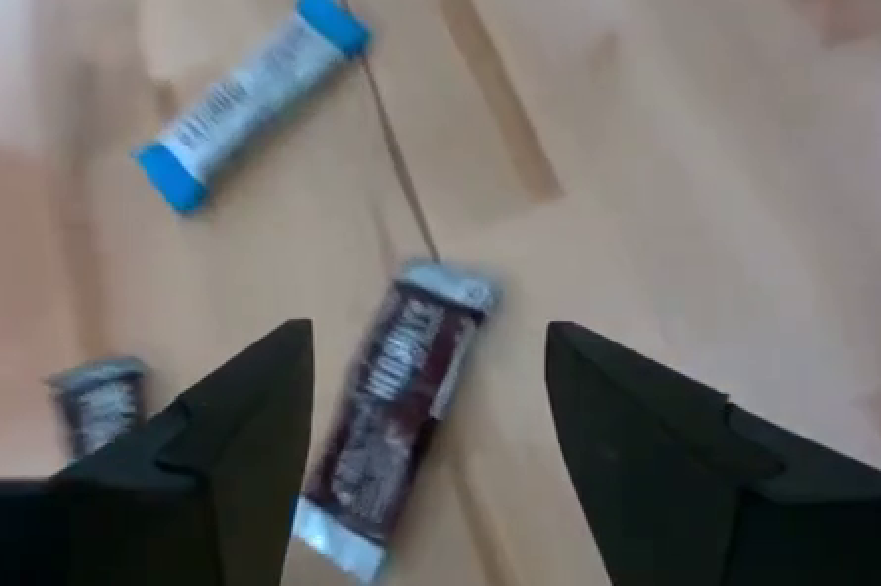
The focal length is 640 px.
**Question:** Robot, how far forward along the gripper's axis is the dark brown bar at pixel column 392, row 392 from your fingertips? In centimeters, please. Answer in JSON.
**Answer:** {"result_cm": 6.0}

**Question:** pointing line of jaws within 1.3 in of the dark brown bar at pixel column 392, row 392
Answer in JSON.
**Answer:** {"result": false}

